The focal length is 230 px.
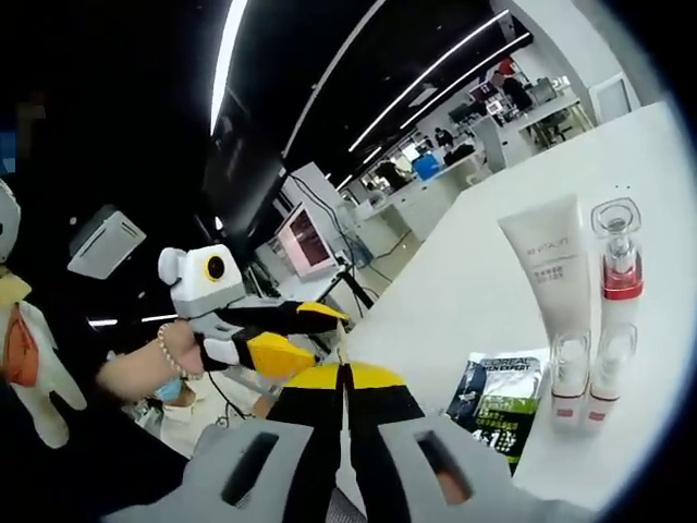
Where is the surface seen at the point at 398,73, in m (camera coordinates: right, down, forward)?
(0.955, -3.418, 3.051)

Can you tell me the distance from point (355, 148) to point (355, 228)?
7.800ft

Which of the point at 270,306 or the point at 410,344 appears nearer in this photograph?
the point at 270,306

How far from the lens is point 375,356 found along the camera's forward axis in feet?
1.445

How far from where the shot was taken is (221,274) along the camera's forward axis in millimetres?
213

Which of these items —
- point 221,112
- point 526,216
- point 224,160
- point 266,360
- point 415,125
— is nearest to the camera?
point 526,216

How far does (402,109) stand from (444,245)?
5.266 m

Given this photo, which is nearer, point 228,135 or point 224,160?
point 228,135

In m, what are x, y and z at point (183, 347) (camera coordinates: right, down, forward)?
(-0.183, 0.096, 0.201)

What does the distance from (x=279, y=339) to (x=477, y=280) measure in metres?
0.398

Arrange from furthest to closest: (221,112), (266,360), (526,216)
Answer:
(221,112)
(266,360)
(526,216)

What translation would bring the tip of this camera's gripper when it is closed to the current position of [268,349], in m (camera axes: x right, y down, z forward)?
(-0.064, 0.004, 0.015)

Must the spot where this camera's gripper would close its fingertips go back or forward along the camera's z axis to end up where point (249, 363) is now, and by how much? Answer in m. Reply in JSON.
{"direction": "forward", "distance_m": 0.023}

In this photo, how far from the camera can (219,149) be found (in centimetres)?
65.2

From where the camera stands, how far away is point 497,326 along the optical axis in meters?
0.275

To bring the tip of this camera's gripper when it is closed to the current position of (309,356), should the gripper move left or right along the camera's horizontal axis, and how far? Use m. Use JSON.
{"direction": "left", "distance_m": 0.035}

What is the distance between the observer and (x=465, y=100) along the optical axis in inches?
147.49

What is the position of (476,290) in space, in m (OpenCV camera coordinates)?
(0.247, 0.053, 0.383)

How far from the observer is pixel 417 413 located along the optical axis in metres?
0.061

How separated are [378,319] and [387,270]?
271.6 cm

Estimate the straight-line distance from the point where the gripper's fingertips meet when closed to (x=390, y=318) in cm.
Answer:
42.6

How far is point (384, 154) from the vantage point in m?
5.074

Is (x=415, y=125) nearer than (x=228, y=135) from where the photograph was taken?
No

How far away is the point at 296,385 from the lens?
0.084 metres

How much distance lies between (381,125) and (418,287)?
17.320 feet

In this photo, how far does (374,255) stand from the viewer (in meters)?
3.999

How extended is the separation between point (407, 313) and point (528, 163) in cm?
80.4
